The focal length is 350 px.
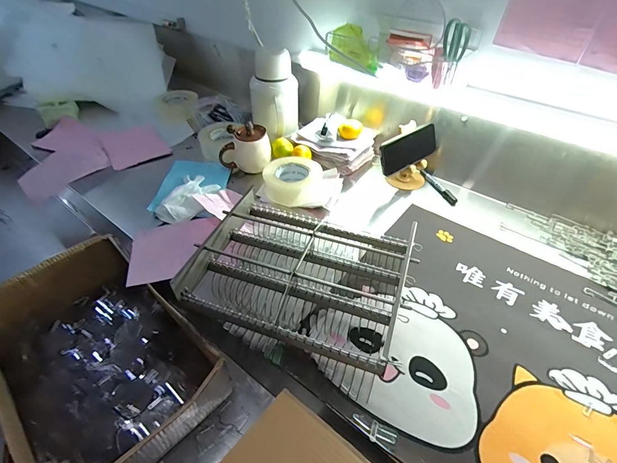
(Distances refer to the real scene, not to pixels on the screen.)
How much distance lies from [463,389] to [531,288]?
0.835ft

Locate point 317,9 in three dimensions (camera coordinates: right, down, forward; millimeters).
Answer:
(23, -553, 865)

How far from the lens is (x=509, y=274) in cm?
64.2

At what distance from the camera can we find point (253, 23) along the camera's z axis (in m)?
0.952

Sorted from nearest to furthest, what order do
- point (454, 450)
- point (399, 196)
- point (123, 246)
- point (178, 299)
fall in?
point (454, 450), point (178, 299), point (123, 246), point (399, 196)

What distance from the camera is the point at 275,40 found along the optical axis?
99.4 cm

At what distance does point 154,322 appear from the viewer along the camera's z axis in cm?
68.4

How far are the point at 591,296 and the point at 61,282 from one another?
38.95 inches

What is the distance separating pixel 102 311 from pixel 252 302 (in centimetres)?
37.0

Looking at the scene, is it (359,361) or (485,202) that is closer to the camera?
(359,361)

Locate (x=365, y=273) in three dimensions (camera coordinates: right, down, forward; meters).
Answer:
(0.092, 0.067, 0.559)

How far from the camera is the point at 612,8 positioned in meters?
0.549

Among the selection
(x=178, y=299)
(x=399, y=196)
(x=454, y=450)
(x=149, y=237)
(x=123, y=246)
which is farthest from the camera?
(x=399, y=196)

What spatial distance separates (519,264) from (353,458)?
18.70 inches

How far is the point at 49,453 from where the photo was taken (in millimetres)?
531

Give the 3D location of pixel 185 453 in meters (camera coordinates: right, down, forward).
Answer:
(-0.200, 0.360, 0.563)

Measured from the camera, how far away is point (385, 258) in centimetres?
60.0

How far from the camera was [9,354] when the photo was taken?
631 mm

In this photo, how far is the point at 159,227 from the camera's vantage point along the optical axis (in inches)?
28.79

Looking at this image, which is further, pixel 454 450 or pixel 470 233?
pixel 470 233

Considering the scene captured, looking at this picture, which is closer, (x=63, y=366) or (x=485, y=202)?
(x=63, y=366)

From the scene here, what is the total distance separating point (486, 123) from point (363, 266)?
0.458 metres

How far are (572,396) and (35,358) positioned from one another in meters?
0.854
